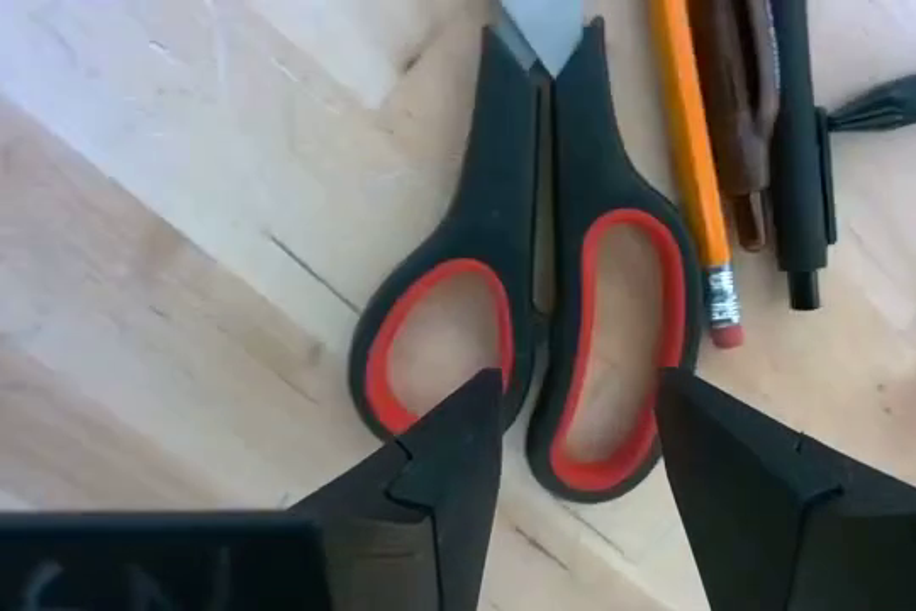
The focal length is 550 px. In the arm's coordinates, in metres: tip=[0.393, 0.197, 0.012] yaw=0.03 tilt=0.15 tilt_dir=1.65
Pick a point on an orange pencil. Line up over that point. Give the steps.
Orange pencil: at (687, 126)
Spot straight below the gripper: (587, 376)
Error right in the image ≈ 0.020 m
Error up in the image ≈ 0.053 m
Image right, in the arm's axes = (cos(yaw), sin(yaw)) = (cos(0.03), sin(0.03)) = (1.000, 0.030)
Image up, in the arm's axes = (-sin(yaw), cos(yaw)) = (-0.030, 1.000)
Move = error right * image right + error up * image up = 0.020 * (1.000, 0.030) + 0.053 * (-0.030, 1.000) = (0.018, 0.054) m
Goal = tip + move = (0.393, 0.197) + (0.018, 0.054) = (0.411, 0.251) m
Length of the move = sqrt(0.018^2 + 0.054^2) = 0.057 m
Lined up to begin with (within 0.02 m)? 0.057 >= 0.02, so no
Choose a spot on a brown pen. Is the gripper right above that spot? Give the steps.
Brown pen: at (740, 58)
Spot straight below the gripper: (587, 376)
Error right in the image ≈ 0.030 m
Error up in the image ≈ 0.067 m
Image right, in the arm's axes = (cos(yaw), sin(yaw)) = (cos(0.03), sin(0.03)) = (1.000, 0.030)
Image up, in the arm's axes = (-sin(yaw), cos(yaw)) = (-0.030, 1.000)
Move = error right * image right + error up * image up = 0.030 * (1.000, 0.030) + 0.067 * (-0.030, 1.000) = (0.028, 0.068) m
Goal = tip + move = (0.393, 0.197) + (0.028, 0.068) = (0.421, 0.265) m
Length of the move = sqrt(0.028^2 + 0.068^2) = 0.074 m
Lined up (within 0.02 m)? 0.074 >= 0.02, so no
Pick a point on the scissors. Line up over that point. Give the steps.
Scissors: at (545, 138)
Spot straight below the gripper: (587, 376)
Error right in the image ≈ -0.009 m
Error up in the image ≈ 0.051 m
Image right, in the arm's axes = (cos(yaw), sin(yaw)) = (cos(0.03), sin(0.03)) = (1.000, 0.030)
Image up, in the arm's axes = (-sin(yaw), cos(yaw)) = (-0.030, 1.000)
Move = error right * image right + error up * image up = -0.009 * (1.000, 0.030) + 0.051 * (-0.030, 1.000) = (-0.011, 0.051) m
Goal = tip + move = (0.393, 0.197) + (-0.011, 0.051) = (0.382, 0.248) m
Length of the move = sqrt((-0.011)^2 + 0.051^2) = 0.052 m
Lined up to begin with (within 0.02 m)? 0.052 >= 0.02, so no
